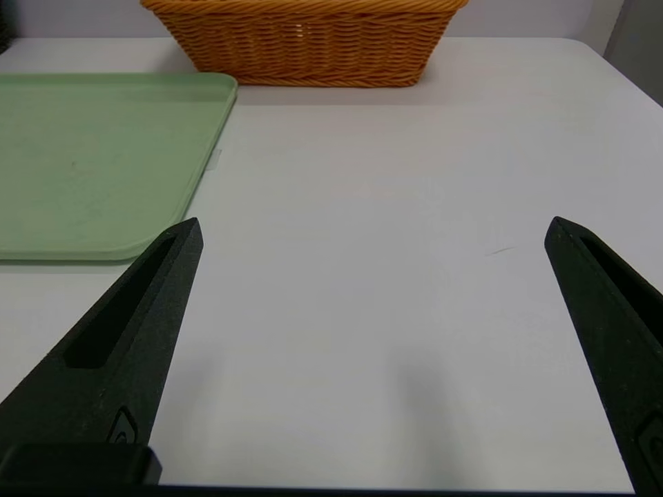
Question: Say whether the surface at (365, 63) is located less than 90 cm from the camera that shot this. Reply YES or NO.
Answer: YES

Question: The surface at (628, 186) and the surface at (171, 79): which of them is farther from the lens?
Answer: the surface at (171, 79)

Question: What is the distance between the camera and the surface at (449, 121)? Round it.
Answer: 39 cm

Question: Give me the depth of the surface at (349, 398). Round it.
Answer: 20 cm

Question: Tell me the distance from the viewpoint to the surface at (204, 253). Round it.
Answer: 26 cm

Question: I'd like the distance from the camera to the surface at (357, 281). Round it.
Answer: 25 cm

